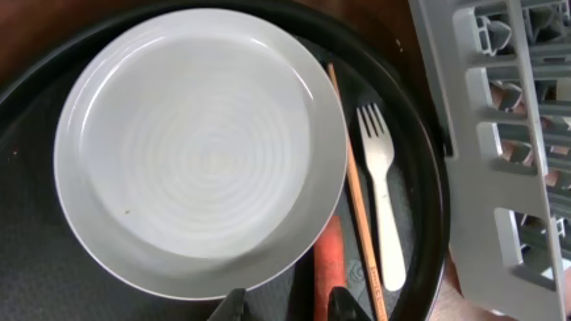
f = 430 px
Is the point at 401,222 or the point at 257,191 the nearer one? Reply in plain English.
Answer:
Of the point at 257,191 and the point at 401,222, the one nearer the lens is the point at 257,191.
The point at 304,129 or the point at 76,148: which one is nearer the camera? Reply in plain English.
Answer:
In the comparison between the point at 304,129 and the point at 76,148, the closer to the camera is the point at 76,148.
How far back from the lens is the point at 271,320 in inches? Reply in plain English.
Answer:
The estimated depth of the point at 271,320 from the camera is 13.0 in.
Could you check if the point at 296,33 is closer to the camera than 20 in? Yes or no?
Answer:
Yes.
the depth at the point at 150,320 in inches? Reply in plain English.
Answer:
From where the picture was taken, the point at 150,320 is about 11.6 in away.
How long would a straight line from the point at 150,320 to the point at 296,33 be in inches? Reply in plain English.
Answer:
The real-world distance between the point at 150,320 and the point at 296,33 is approximately 8.7 in.
